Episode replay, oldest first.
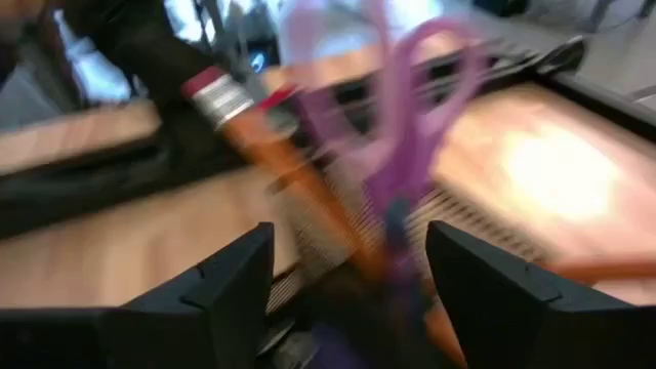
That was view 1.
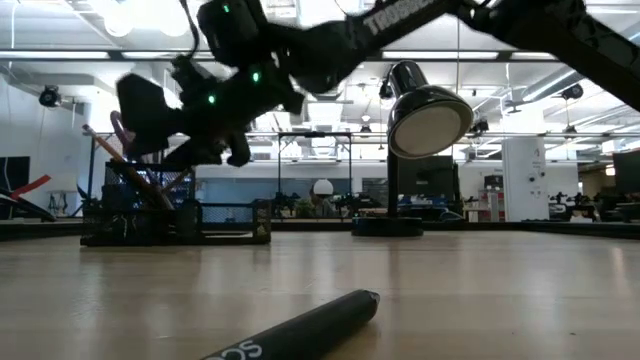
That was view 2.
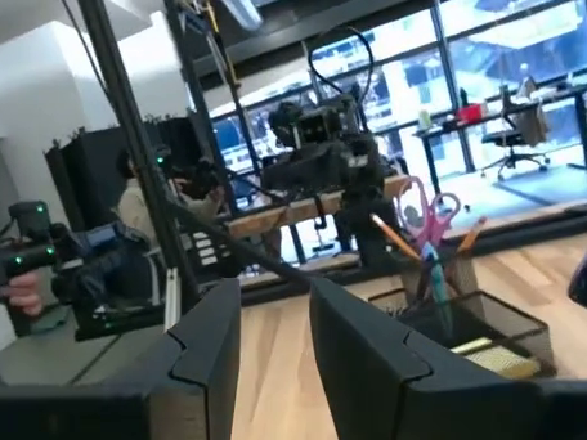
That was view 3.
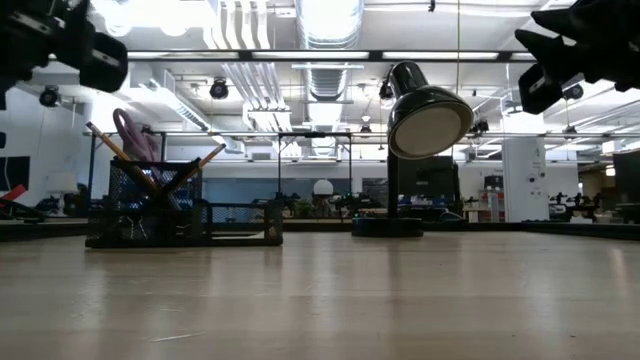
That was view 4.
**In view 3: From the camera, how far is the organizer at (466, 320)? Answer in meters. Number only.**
0.473

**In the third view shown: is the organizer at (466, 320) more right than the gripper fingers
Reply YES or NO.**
YES

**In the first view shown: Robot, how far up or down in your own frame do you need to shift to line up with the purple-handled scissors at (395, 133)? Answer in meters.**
up 0.031

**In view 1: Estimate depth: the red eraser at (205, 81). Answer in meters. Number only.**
0.235

